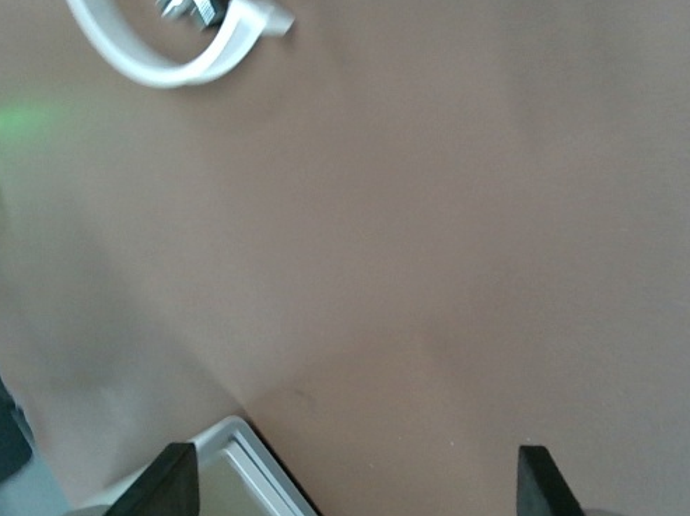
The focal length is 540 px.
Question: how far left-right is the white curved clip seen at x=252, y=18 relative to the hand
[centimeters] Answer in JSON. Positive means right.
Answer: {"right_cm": -7}

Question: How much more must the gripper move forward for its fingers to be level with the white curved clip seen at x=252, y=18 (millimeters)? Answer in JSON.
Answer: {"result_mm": 152}

